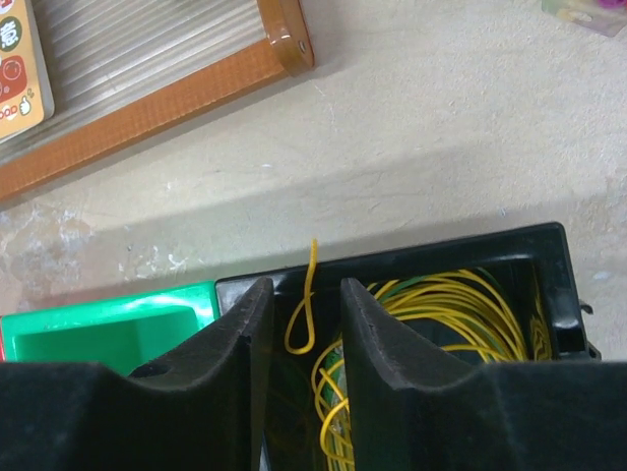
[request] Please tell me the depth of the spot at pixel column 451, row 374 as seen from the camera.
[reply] Close to 7.2 cm.
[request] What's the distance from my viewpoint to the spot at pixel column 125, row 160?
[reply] The depth is 28.0 cm.
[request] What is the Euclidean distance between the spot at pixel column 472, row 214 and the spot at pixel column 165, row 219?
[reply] About 17.7 cm.
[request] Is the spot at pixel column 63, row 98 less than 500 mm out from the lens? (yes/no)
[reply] yes
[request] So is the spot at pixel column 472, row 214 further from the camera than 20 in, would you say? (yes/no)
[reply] no
